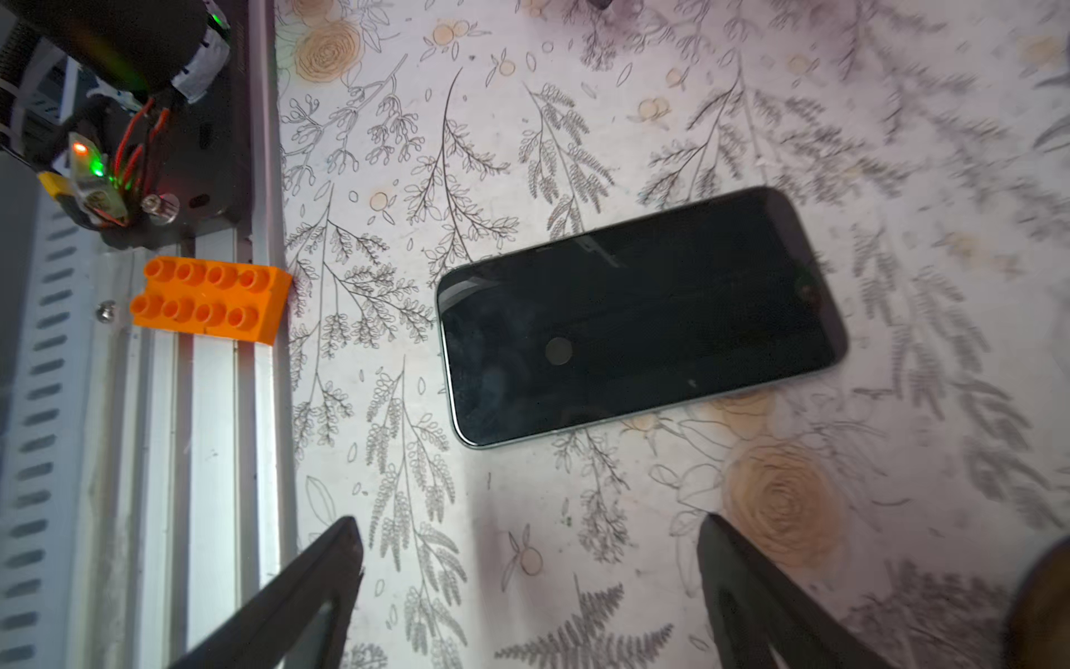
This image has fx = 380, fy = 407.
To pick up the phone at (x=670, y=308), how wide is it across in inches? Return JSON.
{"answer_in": 2.8}

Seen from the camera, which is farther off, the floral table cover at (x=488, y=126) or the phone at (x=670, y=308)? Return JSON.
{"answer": "floral table cover"}

